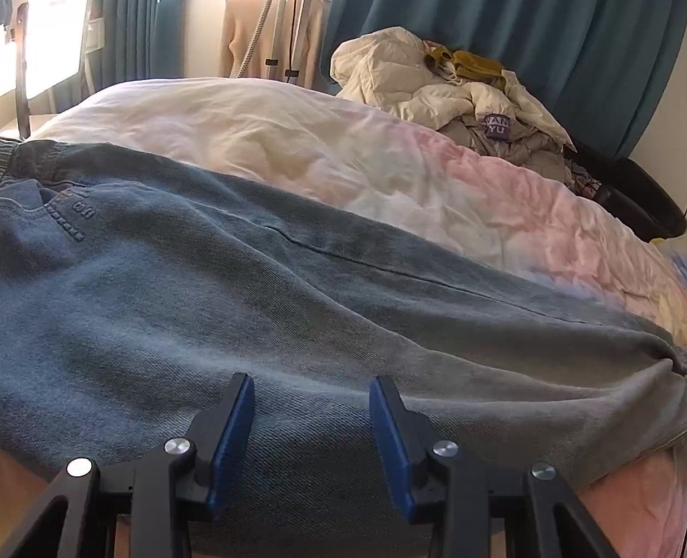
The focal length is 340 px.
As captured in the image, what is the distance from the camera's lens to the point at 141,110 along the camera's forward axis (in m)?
0.33

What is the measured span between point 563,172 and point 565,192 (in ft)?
2.09

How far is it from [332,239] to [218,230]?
3.46 inches

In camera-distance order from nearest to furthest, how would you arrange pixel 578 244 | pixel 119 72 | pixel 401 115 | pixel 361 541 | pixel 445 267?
1. pixel 361 541
2. pixel 445 267
3. pixel 578 244
4. pixel 401 115
5. pixel 119 72

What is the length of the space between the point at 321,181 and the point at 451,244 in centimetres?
14.9

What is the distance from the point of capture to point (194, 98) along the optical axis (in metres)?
0.37

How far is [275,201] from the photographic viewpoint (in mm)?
261

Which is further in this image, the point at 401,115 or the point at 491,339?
the point at 401,115

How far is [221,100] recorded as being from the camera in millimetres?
374

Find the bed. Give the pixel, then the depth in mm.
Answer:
[423,178], 401 mm

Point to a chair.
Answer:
(50,45)

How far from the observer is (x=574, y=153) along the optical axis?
53.18 inches

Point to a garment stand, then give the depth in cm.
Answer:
[304, 20], 89.7 cm

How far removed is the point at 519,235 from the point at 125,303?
0.44 m

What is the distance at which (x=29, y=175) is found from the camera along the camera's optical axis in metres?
0.18

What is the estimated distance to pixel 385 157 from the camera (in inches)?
15.86

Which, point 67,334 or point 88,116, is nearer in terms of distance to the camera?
point 67,334

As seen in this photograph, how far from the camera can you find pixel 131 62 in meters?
1.05

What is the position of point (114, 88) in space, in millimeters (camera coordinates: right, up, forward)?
(-340, 303, 376)

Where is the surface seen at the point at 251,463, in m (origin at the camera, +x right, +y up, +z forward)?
(-0.032, -0.067, 0.107)
